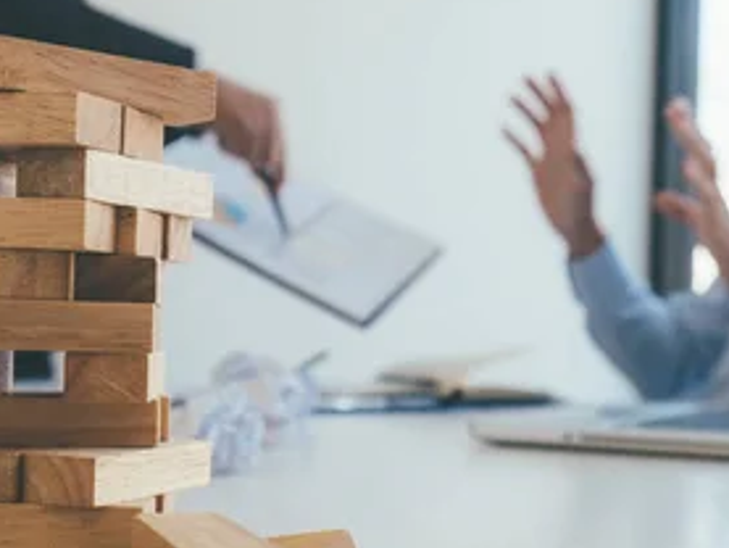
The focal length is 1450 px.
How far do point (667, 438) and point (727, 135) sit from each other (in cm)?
214

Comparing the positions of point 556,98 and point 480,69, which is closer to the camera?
point 556,98

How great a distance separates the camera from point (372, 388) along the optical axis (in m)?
2.03

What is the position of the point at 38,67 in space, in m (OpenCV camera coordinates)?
(-0.12, -0.08, 0.55)

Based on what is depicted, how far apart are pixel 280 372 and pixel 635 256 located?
87.2 inches

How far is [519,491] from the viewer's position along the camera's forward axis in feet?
3.57

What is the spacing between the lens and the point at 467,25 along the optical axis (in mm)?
3192

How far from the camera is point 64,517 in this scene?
54 cm

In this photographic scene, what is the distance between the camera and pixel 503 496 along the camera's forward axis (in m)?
1.06

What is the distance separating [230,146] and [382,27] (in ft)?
3.77

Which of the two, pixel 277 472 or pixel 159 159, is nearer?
pixel 159 159

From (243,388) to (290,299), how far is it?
162cm

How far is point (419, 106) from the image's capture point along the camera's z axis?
312cm

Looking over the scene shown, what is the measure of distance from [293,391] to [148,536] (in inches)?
33.3

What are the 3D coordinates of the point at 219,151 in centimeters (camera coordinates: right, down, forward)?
(-21, -17, 208)

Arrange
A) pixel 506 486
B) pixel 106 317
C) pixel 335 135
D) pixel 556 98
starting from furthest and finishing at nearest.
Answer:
pixel 335 135
pixel 556 98
pixel 506 486
pixel 106 317

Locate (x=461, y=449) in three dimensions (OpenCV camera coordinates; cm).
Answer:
(9, 17, 139)

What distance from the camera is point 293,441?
135 centimetres

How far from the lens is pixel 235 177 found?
1.97m

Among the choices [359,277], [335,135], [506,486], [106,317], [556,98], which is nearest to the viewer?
[106,317]

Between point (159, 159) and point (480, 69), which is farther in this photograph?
point (480, 69)

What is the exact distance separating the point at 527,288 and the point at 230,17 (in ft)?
3.02

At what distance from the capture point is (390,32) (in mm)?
3073
